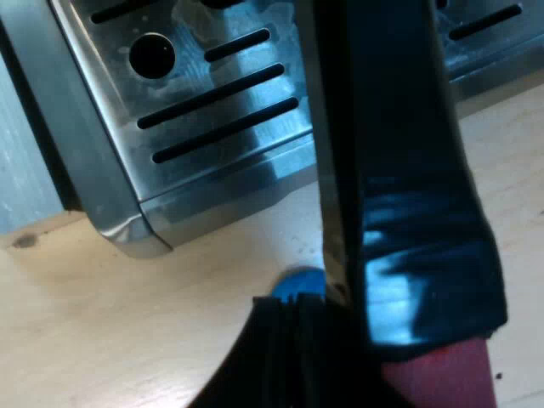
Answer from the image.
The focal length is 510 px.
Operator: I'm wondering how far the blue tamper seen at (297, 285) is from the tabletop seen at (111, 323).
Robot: Approximately 99 millimetres
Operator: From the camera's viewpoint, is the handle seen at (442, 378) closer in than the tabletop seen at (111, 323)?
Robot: Yes
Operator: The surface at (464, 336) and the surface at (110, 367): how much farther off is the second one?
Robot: Approximately 187 millimetres
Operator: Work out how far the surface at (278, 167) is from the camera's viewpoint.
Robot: Approximately 227 millimetres
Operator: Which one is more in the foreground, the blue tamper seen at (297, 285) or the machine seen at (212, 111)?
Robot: The machine
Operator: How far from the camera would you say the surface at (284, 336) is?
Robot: Approximately 95 millimetres
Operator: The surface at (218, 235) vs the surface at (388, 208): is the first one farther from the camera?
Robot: Yes
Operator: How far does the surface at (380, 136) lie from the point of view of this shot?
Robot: Approximately 84 millimetres
